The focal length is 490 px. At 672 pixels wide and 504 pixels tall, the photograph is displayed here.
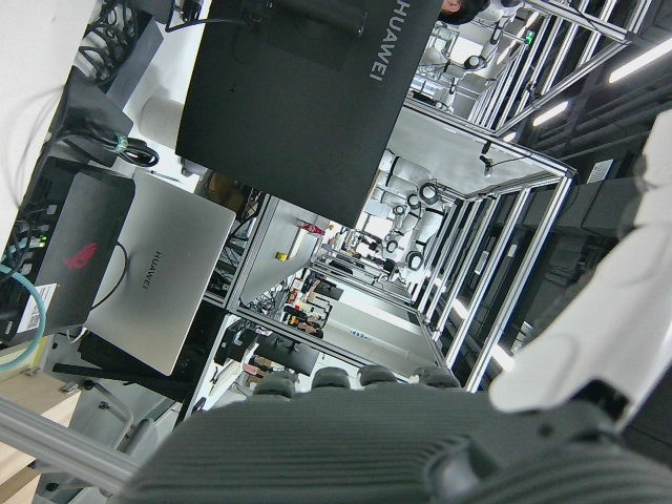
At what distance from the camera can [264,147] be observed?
719mm

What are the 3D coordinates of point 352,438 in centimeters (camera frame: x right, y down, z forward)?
(0.3, 3.9, 10.4)

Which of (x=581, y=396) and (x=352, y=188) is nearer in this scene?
(x=581, y=396)

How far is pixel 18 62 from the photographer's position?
0.467m

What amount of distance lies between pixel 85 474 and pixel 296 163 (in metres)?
0.466

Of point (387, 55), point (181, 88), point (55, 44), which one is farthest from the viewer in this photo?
point (181, 88)

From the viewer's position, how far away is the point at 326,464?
96 millimetres

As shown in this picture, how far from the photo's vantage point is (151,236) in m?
0.834

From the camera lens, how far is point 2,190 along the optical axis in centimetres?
51.4

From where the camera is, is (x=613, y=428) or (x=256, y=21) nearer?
(x=613, y=428)

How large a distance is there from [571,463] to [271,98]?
68.4 centimetres

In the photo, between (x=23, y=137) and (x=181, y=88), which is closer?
(x=23, y=137)

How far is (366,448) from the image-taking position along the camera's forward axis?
100 mm

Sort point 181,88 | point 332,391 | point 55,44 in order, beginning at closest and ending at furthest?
point 332,391
point 55,44
point 181,88

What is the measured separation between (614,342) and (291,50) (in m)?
0.670

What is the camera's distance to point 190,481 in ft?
0.309

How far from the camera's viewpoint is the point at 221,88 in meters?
0.718

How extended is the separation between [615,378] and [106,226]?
2.513ft

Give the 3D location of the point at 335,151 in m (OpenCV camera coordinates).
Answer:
(-0.003, -0.149, 0.699)

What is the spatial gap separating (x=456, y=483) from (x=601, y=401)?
35 mm

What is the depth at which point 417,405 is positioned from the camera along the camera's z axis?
0.377ft

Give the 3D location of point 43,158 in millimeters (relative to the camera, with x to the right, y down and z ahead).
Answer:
(-335, -111, 553)

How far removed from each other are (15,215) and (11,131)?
0.336ft
